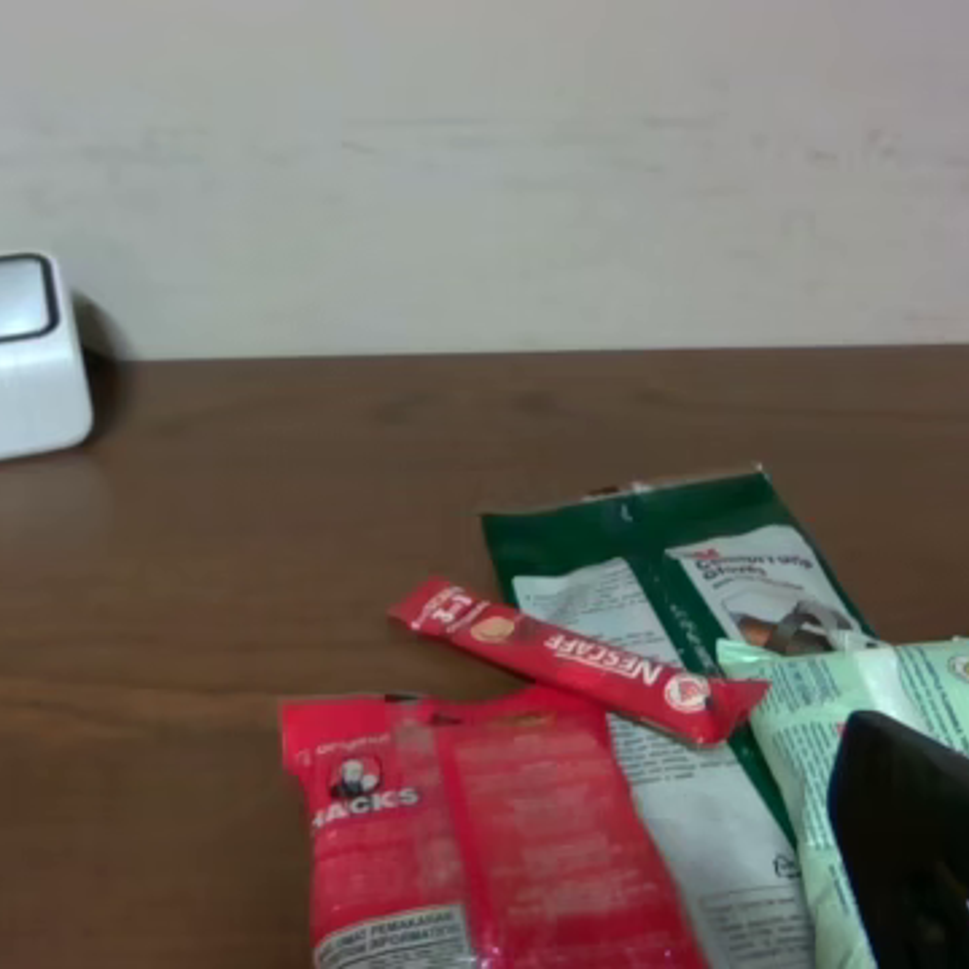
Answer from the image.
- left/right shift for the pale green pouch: right 171 millimetres
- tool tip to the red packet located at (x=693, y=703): 221 millimetres
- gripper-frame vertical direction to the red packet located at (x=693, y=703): down
